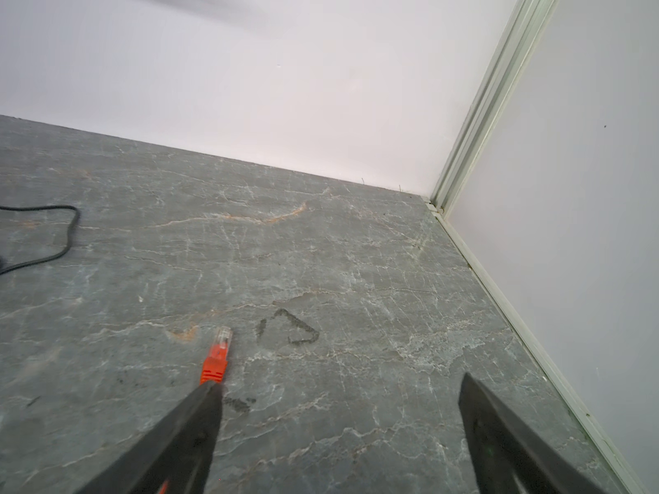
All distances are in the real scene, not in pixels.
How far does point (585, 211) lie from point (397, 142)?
0.286m

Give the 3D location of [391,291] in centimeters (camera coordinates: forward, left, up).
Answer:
(29.2, -6.7, -4.3)

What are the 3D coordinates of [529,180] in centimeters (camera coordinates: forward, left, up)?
(36.5, -27.3, 8.5)

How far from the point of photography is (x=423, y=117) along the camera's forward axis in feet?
1.529

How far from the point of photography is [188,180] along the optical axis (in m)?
0.366

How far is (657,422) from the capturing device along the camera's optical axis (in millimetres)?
227

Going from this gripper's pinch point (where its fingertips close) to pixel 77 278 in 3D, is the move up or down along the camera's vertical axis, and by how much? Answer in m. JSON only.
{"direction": "up", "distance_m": 0.025}

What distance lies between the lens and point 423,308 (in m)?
0.282

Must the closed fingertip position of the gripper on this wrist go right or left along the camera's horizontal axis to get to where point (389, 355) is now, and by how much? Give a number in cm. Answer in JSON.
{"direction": "right", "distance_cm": 4.8}

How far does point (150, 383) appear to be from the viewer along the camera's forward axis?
0.180 metres

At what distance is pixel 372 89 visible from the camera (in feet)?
1.423

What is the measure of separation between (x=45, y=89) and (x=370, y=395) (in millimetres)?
554

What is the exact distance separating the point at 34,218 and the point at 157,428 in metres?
0.297

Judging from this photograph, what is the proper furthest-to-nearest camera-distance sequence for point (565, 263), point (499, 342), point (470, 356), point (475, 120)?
point (475, 120)
point (565, 263)
point (499, 342)
point (470, 356)

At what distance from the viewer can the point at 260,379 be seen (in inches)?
7.70

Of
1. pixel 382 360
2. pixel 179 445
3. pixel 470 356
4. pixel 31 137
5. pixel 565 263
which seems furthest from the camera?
pixel 31 137

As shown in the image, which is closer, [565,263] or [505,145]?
[565,263]

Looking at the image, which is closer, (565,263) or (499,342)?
(499,342)

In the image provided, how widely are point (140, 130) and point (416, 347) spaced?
479 millimetres

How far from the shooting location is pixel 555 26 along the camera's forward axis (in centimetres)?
34.6

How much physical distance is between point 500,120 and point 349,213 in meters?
0.284

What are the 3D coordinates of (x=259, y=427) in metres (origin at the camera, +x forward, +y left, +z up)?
(0.174, 0.042, -0.102)

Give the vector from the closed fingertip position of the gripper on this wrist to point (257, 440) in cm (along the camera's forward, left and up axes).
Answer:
(7.3, 4.5, -5.9)

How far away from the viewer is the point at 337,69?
41.5cm

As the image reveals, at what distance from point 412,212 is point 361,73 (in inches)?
8.56

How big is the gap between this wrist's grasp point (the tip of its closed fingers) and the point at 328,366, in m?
0.123

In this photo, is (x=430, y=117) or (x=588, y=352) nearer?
(x=588, y=352)
